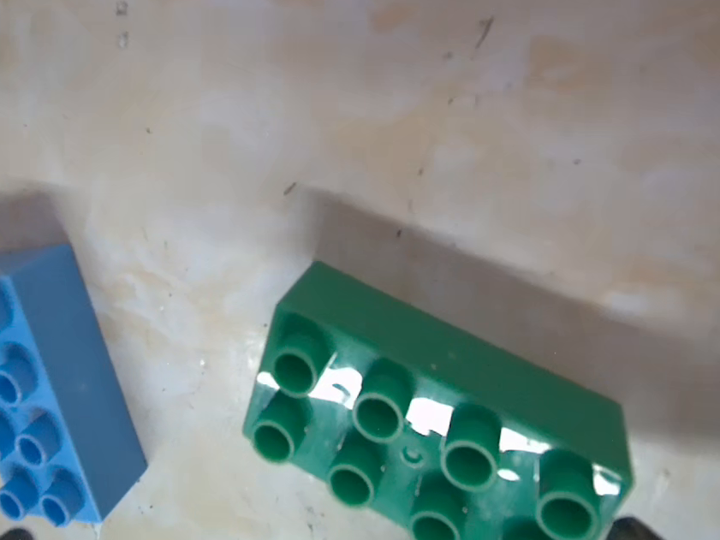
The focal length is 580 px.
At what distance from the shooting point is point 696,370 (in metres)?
0.106

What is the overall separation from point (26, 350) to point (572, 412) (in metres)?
0.118

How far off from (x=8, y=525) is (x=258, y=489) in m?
0.108

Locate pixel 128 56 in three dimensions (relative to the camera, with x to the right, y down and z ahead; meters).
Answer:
(-0.050, -0.042, 0.117)

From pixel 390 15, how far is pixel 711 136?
0.054m

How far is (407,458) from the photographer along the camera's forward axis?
0.108m

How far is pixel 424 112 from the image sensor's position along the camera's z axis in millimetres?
103

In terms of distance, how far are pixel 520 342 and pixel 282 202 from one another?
0.177ft

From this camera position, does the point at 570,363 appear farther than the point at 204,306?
No

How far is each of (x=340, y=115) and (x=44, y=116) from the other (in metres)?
0.074

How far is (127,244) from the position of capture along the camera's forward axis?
0.443ft

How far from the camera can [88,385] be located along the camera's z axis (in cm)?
14.3

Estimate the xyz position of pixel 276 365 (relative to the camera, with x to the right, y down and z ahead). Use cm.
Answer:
(-1.5, 1.6, 10.3)

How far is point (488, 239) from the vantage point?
10.9cm

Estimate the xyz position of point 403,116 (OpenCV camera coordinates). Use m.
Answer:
(0.007, -0.026, 0.105)

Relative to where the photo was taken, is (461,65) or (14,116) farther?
(14,116)

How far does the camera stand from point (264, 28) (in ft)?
0.348

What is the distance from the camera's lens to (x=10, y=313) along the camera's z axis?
128 mm

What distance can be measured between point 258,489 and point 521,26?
11.8 centimetres

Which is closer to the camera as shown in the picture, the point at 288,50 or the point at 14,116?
the point at 288,50

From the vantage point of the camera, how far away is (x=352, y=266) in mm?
119
